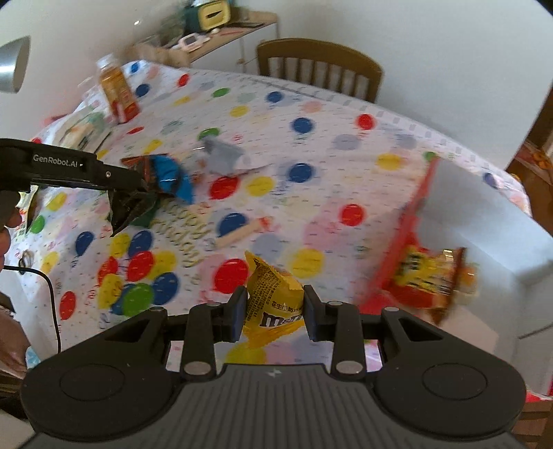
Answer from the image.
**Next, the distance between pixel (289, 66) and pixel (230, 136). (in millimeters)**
555mm

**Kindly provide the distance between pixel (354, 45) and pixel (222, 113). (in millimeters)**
820mm

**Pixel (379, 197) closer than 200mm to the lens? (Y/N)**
N

